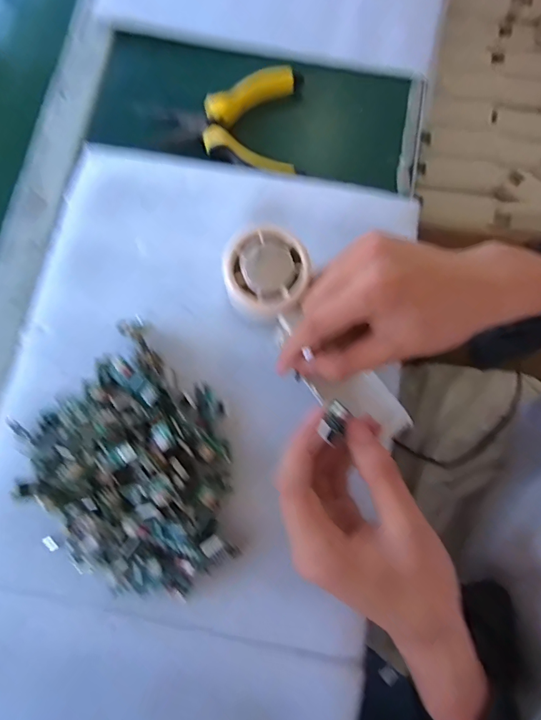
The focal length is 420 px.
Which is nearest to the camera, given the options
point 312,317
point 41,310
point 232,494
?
point 312,317

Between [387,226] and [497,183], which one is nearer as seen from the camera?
[387,226]

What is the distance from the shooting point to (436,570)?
8.87 inches

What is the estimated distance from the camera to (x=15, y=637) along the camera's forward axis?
0.895ft

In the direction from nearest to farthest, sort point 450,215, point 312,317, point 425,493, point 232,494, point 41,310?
point 312,317, point 232,494, point 41,310, point 425,493, point 450,215

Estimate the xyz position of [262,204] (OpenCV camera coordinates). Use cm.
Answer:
(-0.7, -12.3, 33.4)

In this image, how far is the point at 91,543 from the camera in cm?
25.1

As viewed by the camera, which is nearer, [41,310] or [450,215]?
[41,310]

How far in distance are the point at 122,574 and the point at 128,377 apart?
12.4 centimetres

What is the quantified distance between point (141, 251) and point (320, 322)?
0.165 metres

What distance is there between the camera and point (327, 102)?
0.399 meters

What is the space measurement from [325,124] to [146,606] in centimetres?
42.9

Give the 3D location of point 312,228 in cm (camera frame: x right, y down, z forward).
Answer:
(3.3, -10.4, 33.0)

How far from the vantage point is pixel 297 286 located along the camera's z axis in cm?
26.8

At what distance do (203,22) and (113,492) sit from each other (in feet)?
1.380

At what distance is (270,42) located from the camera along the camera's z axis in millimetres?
391

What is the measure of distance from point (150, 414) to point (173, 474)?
0.042 meters

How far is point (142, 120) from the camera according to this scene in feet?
1.194

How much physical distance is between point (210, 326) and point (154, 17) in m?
0.314

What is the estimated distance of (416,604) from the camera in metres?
0.213

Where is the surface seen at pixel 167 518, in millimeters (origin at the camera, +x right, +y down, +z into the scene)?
(-60, 92, 244)

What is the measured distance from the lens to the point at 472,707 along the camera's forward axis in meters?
0.237

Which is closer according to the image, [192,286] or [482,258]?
[482,258]
